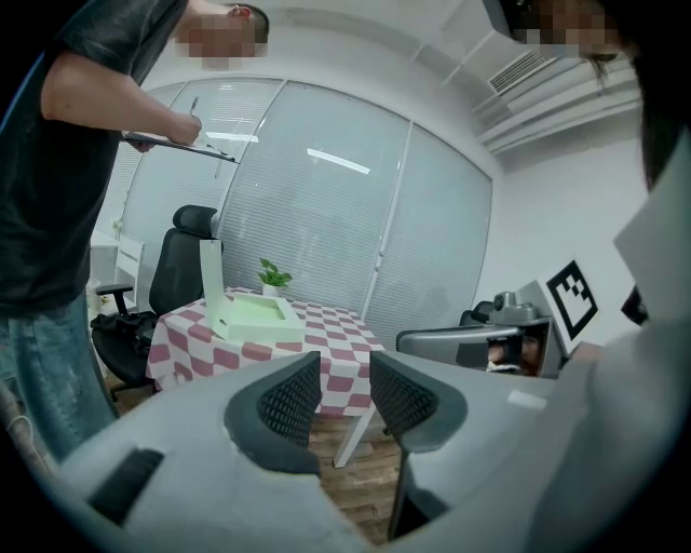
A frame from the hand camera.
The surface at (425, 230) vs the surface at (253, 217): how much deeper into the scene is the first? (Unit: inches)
About 9.6 inches.
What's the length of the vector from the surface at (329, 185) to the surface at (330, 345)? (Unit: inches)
About 37.9 inches.
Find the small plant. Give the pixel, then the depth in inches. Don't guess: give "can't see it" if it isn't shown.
(272, 274), 32.8 inches
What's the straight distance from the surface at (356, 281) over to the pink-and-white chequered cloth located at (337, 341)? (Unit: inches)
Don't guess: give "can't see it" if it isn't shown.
About 22.0 inches.
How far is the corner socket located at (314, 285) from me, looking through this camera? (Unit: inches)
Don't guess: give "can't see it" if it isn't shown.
can't see it
